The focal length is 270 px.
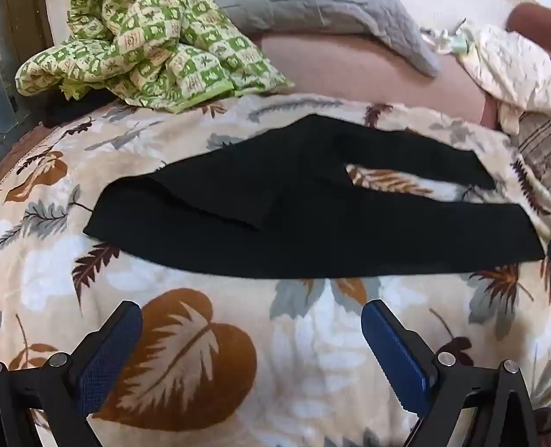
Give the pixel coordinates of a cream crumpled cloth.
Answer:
[518,68]

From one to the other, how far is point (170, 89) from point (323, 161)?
0.372m

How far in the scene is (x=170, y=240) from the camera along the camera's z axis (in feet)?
0.845

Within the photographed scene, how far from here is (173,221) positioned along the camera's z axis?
269 mm

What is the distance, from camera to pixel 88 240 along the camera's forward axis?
0.252 metres

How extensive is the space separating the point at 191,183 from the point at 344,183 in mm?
181

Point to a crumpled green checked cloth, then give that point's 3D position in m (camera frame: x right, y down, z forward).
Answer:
[144, 29], at (-0.244, -0.379, 0.373)

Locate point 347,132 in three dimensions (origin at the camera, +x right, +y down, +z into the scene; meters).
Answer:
(0.113, -0.141, 0.393)

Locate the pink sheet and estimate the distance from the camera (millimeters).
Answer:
(357,68), 559 millimeters

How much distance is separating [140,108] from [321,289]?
21.09 inches

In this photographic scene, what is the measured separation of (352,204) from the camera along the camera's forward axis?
29.8 cm

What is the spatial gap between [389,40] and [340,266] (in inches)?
22.07

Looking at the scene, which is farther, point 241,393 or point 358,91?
point 358,91

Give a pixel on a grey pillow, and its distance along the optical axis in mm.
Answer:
[326, 3], 438 mm

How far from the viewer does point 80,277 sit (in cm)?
22.0

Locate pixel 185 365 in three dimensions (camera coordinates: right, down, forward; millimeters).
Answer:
(-70, 115, 187)

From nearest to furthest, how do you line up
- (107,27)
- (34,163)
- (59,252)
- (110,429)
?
1. (110,429)
2. (59,252)
3. (34,163)
4. (107,27)

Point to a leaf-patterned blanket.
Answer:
(178,363)

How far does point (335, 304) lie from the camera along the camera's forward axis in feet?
0.758

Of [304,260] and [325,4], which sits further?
[325,4]

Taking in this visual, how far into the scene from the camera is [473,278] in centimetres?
24.9

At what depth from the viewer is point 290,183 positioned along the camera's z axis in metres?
0.307
